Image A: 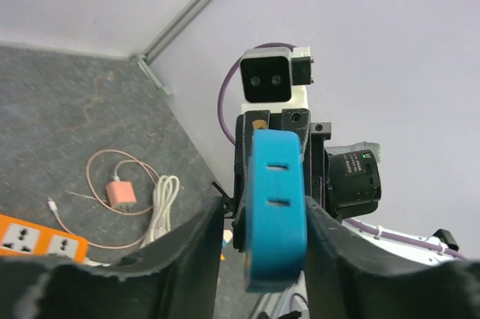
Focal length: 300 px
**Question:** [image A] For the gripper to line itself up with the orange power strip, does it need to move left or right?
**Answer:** left

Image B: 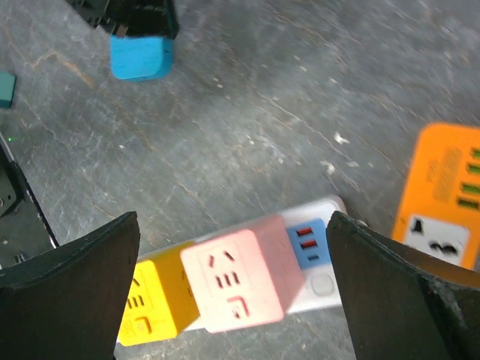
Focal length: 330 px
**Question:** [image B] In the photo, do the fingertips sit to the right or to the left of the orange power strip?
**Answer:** left

